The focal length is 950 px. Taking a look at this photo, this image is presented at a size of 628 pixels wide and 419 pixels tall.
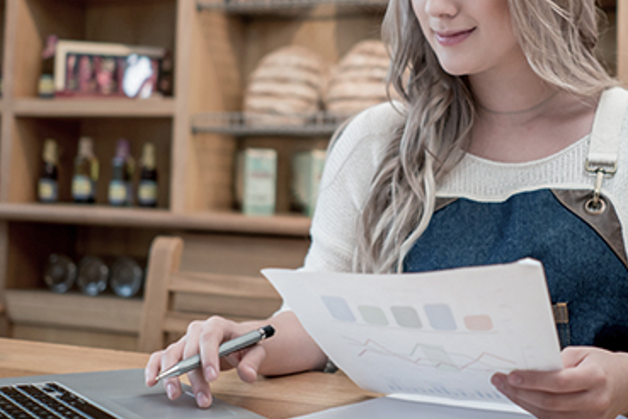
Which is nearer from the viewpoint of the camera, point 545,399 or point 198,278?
point 545,399

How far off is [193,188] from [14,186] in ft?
2.04

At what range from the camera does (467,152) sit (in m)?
1.30

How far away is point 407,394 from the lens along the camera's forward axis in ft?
3.18

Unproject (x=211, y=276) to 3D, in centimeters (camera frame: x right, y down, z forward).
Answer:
(-16, 11, 154)

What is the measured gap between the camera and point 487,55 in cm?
122

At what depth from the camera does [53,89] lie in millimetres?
2906

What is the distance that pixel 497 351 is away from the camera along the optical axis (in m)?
0.76

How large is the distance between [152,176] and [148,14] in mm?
582

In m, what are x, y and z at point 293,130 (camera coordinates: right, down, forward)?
(-0.06, -0.22, 2.59)

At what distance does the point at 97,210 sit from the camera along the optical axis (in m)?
2.79

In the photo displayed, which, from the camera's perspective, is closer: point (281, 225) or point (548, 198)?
point (548, 198)

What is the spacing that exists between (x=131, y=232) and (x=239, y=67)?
64 cm

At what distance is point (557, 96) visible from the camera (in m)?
1.29

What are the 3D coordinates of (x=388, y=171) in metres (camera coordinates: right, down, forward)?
(0.10, -0.05, 1.30)

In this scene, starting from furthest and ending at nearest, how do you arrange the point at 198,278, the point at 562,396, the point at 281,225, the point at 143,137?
the point at 143,137 > the point at 281,225 > the point at 198,278 > the point at 562,396

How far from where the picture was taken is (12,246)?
296cm

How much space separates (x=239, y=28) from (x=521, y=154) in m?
1.77

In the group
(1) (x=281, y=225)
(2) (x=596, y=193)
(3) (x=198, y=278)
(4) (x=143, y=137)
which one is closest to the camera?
(2) (x=596, y=193)

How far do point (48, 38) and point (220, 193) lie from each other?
769 millimetres

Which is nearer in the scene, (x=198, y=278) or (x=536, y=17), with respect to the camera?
(x=536, y=17)

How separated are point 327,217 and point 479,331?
24.3 inches

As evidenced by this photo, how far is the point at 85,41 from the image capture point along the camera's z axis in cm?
320
